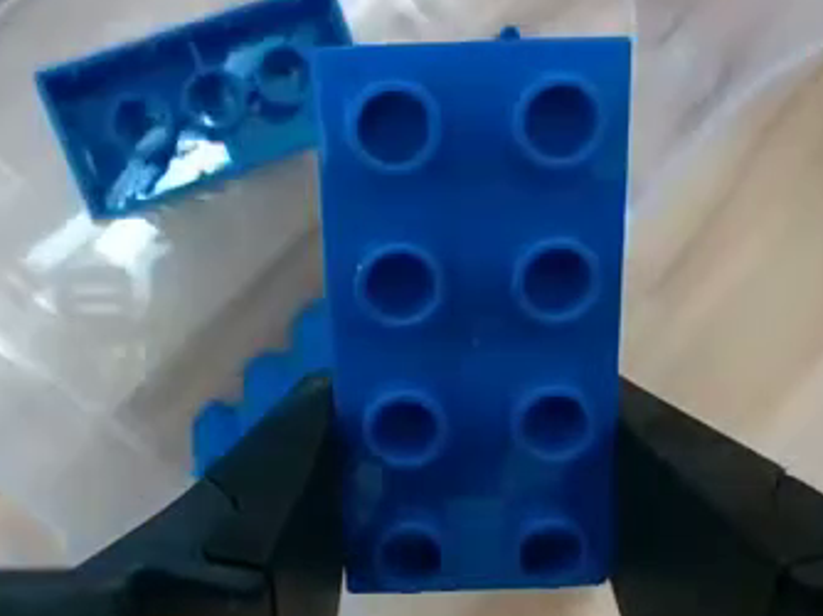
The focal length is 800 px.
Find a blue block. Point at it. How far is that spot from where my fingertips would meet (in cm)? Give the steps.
Where the fingertips would meet: at (463, 415), depth ≈ 11.0 cm
Blue block: at (471, 129), depth ≈ 8.2 cm
Ahead = object depth − fingertip depth = 8.2 − 11.0 = -2.8 cm
Right of the fingertips ≈ -0.2 cm
Down from the fingertips ≈ -3.4 cm
Straight-line distance = √(ahead² + right² + down²) = √((-2.8)² + (-0.2)² + (-3.4)²) = 4.4 cm
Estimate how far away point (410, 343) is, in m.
0.087
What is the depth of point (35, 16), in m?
0.181
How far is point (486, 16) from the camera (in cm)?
20.5
